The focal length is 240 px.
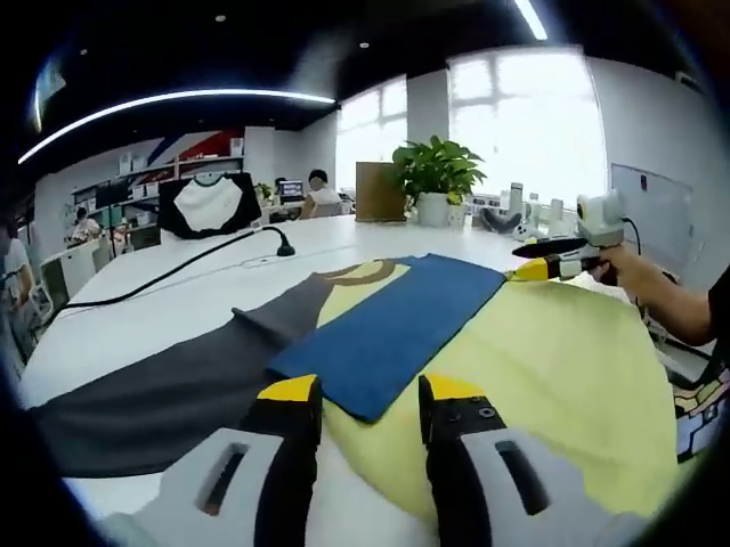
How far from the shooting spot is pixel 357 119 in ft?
11.337

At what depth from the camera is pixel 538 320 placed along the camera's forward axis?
20.7 centimetres

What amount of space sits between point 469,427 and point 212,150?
5.464 meters

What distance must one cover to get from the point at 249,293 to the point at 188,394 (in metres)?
0.180

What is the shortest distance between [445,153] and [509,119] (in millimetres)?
1838

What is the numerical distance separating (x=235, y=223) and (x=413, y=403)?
3.203 ft

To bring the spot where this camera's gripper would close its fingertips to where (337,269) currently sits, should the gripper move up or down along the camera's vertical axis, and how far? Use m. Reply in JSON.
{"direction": "up", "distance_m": 0.052}

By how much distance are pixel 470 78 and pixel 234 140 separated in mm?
4342

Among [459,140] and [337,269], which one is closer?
[337,269]

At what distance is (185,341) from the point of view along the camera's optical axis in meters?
0.164

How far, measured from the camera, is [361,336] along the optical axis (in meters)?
0.189

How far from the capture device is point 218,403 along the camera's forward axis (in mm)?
109

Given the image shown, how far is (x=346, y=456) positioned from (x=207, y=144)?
550.1cm

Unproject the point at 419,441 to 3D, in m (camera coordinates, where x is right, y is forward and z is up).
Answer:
(0.023, 0.098, -0.088)

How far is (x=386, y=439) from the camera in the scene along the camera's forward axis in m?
0.101

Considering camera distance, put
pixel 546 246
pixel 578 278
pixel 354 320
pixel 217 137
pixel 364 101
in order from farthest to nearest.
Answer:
pixel 217 137 → pixel 364 101 → pixel 578 278 → pixel 546 246 → pixel 354 320

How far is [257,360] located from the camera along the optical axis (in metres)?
0.155

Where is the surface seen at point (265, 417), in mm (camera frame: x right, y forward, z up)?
(-39, 68, -53)

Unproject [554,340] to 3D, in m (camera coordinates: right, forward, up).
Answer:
(0.171, 0.171, -0.065)

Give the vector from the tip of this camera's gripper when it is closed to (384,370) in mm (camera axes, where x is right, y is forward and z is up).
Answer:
(10, 26, -17)

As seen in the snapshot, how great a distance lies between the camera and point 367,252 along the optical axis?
0.475 meters

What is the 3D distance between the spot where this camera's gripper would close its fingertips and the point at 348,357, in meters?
0.043

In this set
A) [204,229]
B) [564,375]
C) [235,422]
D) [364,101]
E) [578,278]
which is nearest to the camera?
[235,422]

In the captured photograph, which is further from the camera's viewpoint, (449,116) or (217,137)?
(217,137)

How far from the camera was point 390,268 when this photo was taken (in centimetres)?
35.8

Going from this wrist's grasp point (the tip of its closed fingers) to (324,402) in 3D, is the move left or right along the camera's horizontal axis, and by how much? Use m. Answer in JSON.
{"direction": "left", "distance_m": 0.026}

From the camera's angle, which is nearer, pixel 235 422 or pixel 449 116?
pixel 235 422
